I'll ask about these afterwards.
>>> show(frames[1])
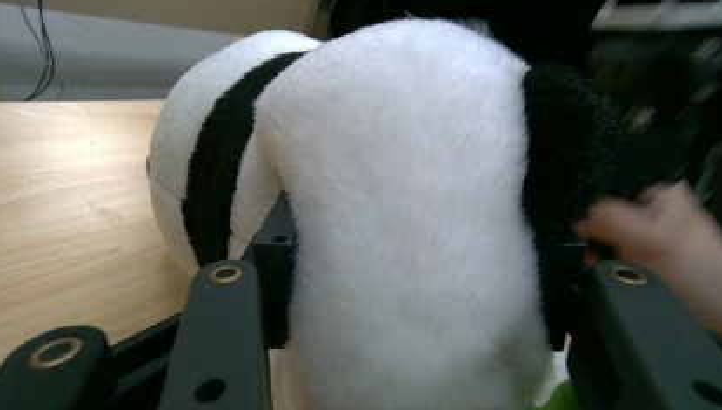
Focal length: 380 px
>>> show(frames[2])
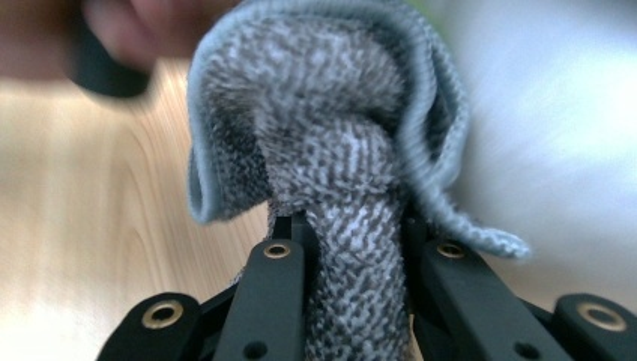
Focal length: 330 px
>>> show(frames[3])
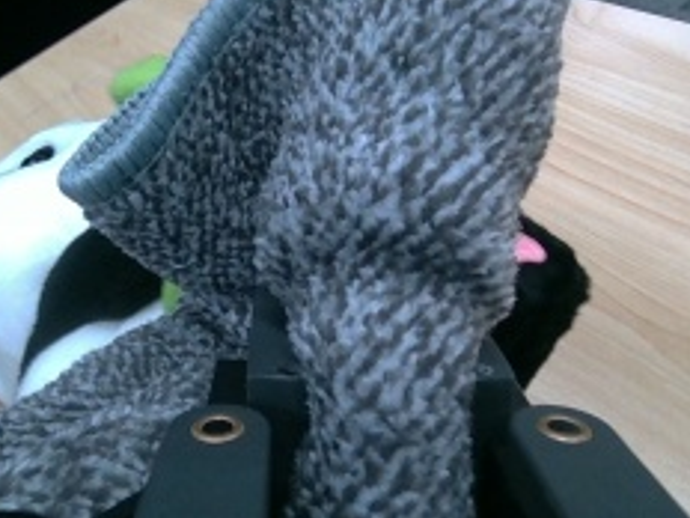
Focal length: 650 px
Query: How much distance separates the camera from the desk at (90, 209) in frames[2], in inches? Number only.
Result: 7.4
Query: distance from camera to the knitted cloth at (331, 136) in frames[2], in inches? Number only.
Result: 2.8
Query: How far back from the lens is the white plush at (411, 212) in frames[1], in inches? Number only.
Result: 2.9
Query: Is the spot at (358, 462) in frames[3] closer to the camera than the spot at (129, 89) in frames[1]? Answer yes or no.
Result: yes
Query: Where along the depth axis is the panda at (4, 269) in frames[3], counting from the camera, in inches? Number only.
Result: 7.9
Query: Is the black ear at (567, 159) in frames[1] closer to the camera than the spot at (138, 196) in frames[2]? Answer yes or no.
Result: yes
